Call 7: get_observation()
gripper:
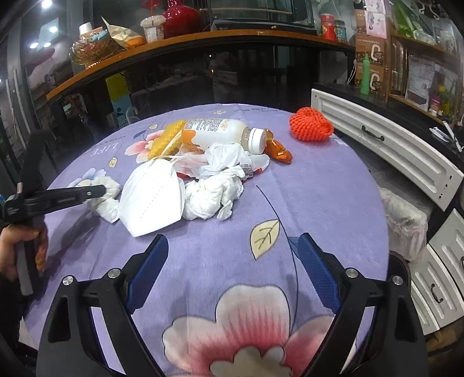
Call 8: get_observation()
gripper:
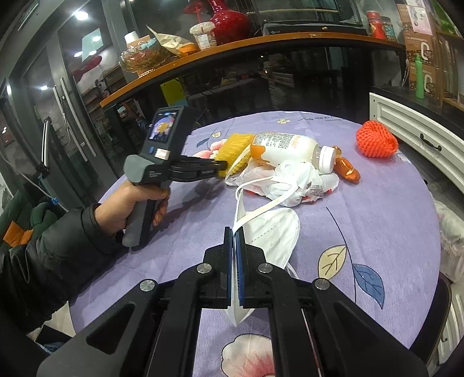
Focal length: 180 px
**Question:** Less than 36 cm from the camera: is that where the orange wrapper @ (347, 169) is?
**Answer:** yes

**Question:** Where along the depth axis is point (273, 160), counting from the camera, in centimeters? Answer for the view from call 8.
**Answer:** 28.7 cm

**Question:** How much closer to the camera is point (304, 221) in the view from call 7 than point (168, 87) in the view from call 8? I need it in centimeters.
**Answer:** 98.2 cm

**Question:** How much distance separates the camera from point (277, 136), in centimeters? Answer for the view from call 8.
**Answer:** 28.1 cm

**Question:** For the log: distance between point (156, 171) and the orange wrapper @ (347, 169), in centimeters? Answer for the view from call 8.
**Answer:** 27.1 cm

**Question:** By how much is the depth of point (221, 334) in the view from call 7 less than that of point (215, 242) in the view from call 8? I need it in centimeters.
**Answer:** 12.1 cm

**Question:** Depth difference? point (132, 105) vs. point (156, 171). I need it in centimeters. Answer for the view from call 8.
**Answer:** 71.5 cm

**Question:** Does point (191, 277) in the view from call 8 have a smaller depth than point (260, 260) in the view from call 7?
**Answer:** yes

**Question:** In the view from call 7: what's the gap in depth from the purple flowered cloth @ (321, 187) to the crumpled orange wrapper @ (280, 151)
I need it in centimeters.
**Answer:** 4.6 cm

